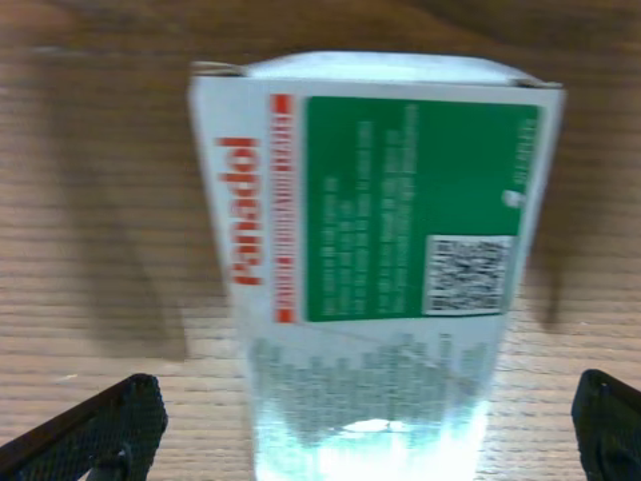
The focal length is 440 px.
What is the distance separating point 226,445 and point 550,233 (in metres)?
0.104

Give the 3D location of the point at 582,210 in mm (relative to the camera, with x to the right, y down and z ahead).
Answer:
(61, -7, 95)

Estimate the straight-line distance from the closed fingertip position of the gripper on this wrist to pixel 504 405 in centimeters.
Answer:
4.9

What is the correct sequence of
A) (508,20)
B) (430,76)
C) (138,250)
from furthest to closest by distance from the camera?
(138,250) → (508,20) → (430,76)

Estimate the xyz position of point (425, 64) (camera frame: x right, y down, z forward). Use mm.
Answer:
(16, -26, 64)

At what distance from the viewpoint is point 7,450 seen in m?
0.066

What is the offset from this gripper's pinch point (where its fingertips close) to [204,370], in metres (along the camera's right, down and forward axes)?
(-0.037, 0.000, 0.021)

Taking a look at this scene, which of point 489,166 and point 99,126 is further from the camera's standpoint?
point 99,126

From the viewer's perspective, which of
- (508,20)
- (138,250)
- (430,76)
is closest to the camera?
(430,76)

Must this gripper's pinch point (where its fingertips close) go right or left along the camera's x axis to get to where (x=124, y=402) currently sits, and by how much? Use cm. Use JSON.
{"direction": "left", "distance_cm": 4.4}

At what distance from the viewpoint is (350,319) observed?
0.236 feet

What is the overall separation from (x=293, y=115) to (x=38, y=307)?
89 millimetres

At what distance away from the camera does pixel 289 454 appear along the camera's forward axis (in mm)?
82

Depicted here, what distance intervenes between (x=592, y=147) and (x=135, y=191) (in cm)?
10.2

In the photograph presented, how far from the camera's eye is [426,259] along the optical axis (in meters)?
0.069

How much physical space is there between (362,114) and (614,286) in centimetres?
8.3

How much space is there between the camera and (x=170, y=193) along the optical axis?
0.100 metres

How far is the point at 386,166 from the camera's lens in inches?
2.54

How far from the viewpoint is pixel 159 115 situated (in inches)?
3.71

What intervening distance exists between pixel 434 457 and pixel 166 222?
0.251ft

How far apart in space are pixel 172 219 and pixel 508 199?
0.239 ft

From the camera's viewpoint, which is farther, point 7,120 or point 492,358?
point 7,120

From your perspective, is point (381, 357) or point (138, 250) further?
point (138, 250)

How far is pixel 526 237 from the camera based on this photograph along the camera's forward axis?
0.068 metres

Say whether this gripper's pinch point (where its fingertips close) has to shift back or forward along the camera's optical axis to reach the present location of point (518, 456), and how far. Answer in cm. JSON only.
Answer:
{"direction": "forward", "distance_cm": 2.6}

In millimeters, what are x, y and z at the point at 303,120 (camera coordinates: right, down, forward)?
(-2, -17, 63)

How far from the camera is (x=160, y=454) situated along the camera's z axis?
0.127 meters
